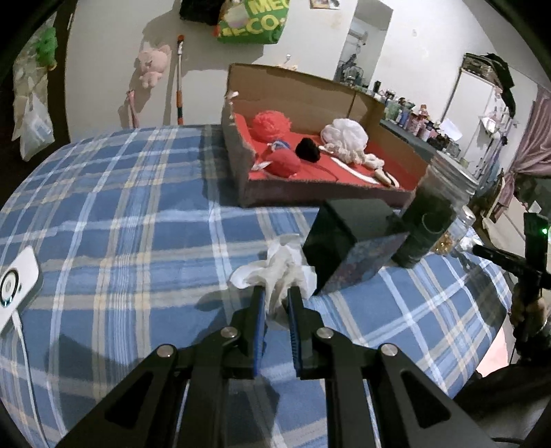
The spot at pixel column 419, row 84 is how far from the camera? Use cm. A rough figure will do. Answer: 109
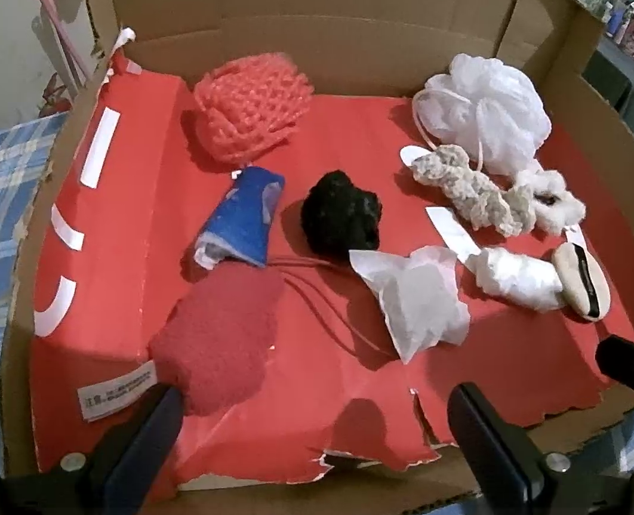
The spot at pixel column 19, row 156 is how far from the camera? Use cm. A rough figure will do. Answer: 21
